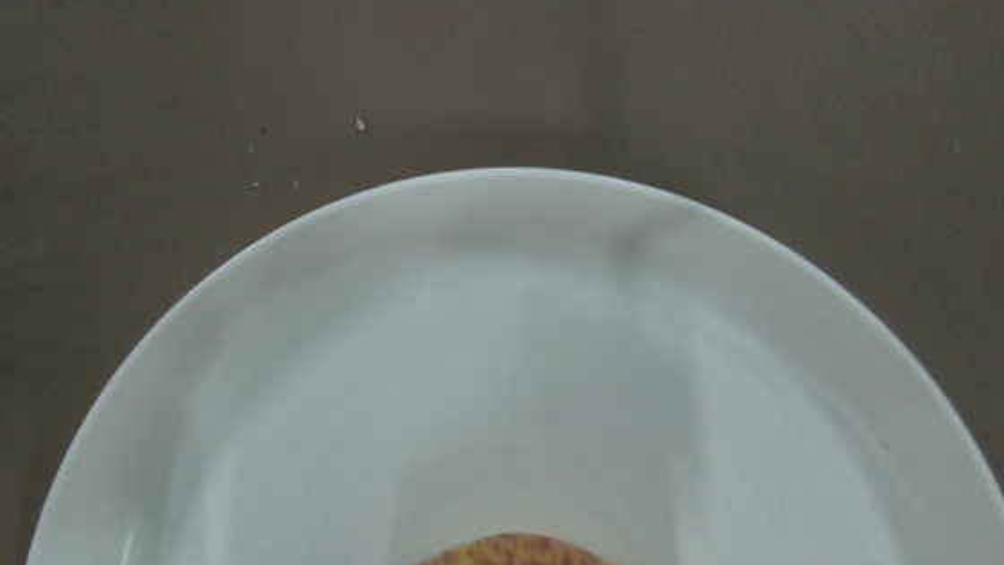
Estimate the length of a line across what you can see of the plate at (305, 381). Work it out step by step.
Real size ≈ 15.6 cm
Edges: (104, 390), (938, 390)
Size in pixels = 938 − 104 = 834 px
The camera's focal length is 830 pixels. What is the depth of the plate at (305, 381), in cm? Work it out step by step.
Depth = focal length × real size ÷ size in pixels = 830 × 15.6 ÷ 834 = 15.5 cm
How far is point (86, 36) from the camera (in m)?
0.189
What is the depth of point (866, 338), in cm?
15.8
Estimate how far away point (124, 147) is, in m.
0.185
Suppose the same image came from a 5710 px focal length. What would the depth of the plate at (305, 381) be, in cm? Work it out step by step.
Depth = focal length × real size ÷ size in pixels = 5710 × 15.6 ÷ 834 = 106.8 cm
